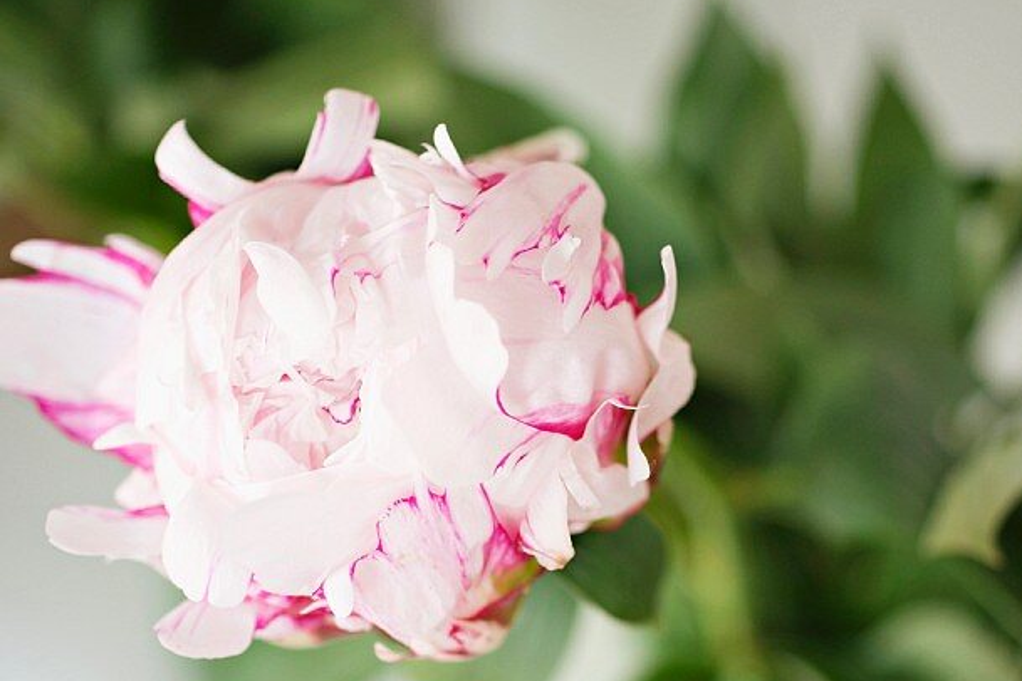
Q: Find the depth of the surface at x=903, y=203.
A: Approx. 0.585 m.
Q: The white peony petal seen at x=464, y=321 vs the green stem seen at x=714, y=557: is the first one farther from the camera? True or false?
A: False.
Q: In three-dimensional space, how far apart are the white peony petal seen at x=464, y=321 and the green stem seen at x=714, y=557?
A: Approx. 0.182 m.
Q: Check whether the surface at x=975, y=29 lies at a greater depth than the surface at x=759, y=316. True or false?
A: True.
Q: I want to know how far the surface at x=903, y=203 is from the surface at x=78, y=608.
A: Approx. 0.229 m.
